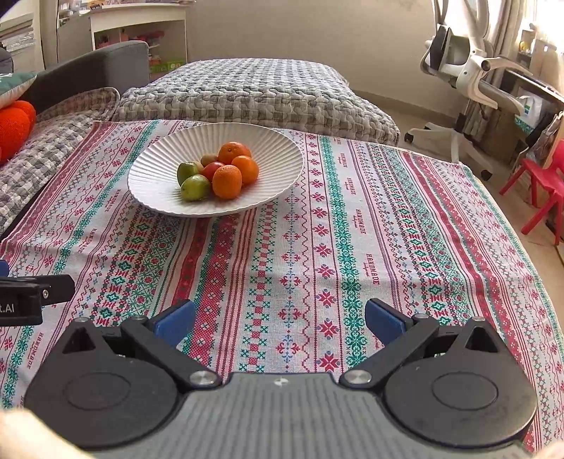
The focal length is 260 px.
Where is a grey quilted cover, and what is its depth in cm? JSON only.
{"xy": [306, 96], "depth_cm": 44.6}
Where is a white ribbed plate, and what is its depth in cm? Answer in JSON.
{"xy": [151, 179], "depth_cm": 28.5}
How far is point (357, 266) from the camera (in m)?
0.246
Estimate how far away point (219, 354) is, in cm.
18.1
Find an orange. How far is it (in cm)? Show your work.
Pixel: (228, 180)
Endpoints: (227, 165), (227, 199)
Apparent size = 199 - 165 = 34 px
True size: about 3.6 cm
Distance = focal length * true size / apparent size = 260 * 3.6 / 34 = 27.5 cm
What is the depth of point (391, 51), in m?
1.408
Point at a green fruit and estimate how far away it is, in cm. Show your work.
Pixel: (196, 187)
Endpoints: (181, 194), (209, 181)
Apparent size = sqrt((209 - 181)^2 + (194 - 181)^2) = 31 px
True size: about 3.3 cm
Distance = focal length * true size / apparent size = 260 * 3.3 / 31 = 27.7 cm
